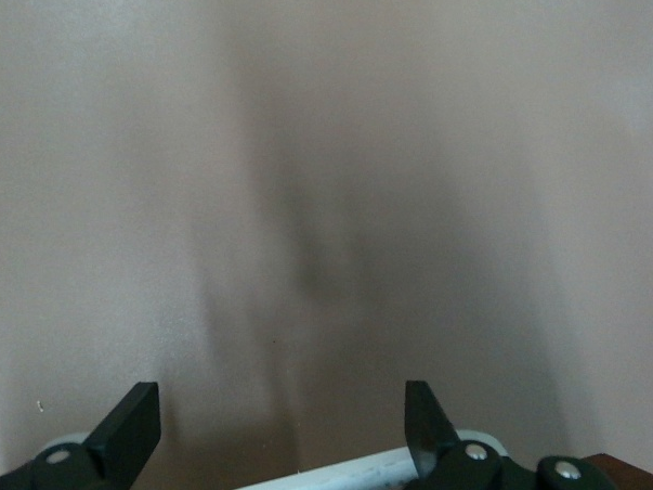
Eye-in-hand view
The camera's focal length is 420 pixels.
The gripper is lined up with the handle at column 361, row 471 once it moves 3.0 centimeters to the right and 2.6 centimeters down.
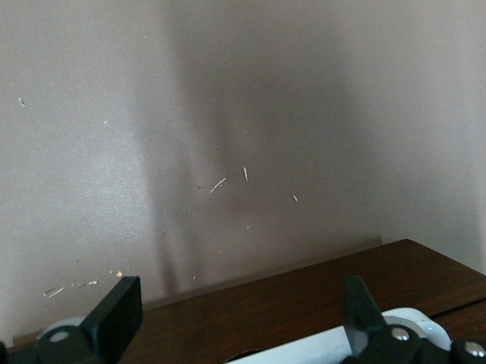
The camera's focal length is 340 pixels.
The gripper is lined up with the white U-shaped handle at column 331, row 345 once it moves 4.1 centimeters to the right and 2.1 centimeters down.
